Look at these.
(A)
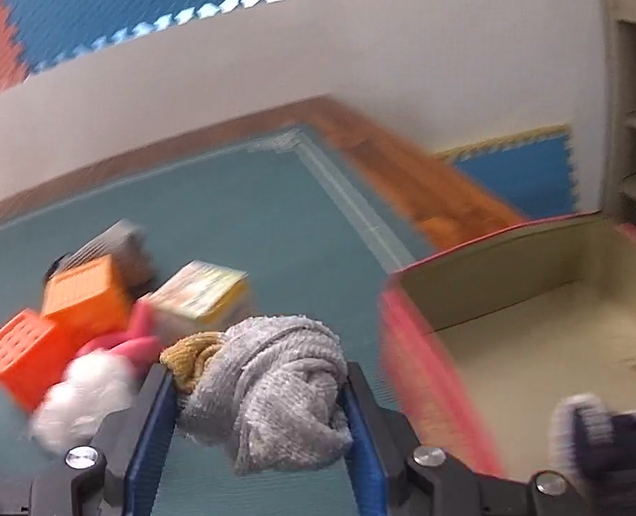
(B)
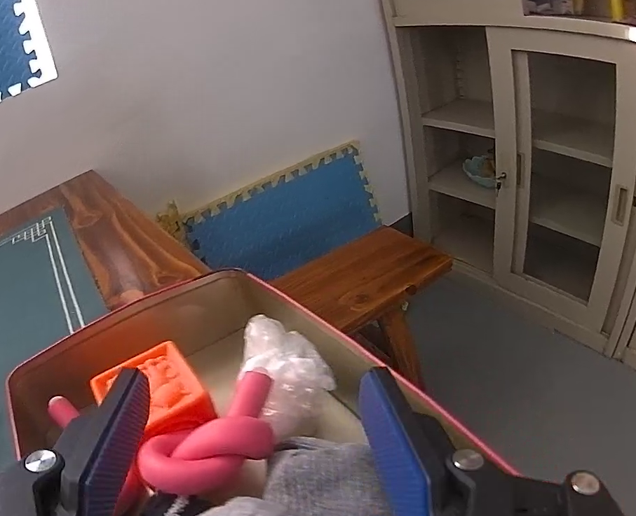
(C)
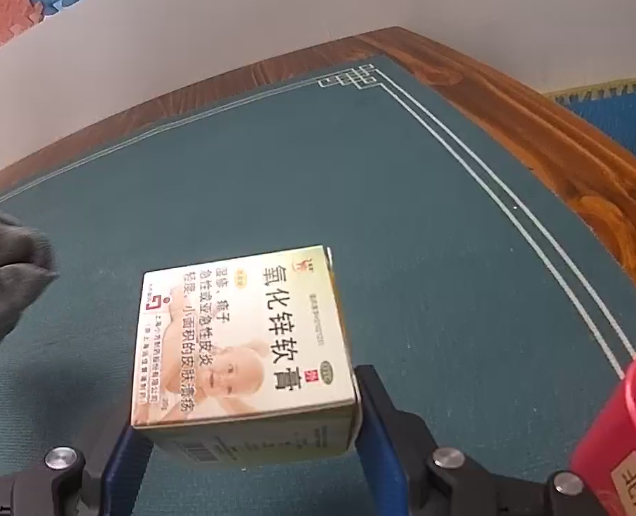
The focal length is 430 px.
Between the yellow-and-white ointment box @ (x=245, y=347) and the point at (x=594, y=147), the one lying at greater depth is the point at (x=594, y=147).
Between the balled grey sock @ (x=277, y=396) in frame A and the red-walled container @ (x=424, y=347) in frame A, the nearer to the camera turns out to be the balled grey sock.
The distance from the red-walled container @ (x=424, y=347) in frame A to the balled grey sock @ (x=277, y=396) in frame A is 4.2 inches.
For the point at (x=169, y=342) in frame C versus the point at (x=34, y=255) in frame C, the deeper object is the point at (x=34, y=255) in frame C.
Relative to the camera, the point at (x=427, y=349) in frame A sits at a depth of 7.1 inches.
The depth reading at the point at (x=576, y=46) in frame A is 37.6 inches.
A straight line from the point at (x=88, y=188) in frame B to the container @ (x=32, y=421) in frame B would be 23.6 inches long.
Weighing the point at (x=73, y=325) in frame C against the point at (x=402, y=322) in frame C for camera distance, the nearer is the point at (x=402, y=322) in frame C.
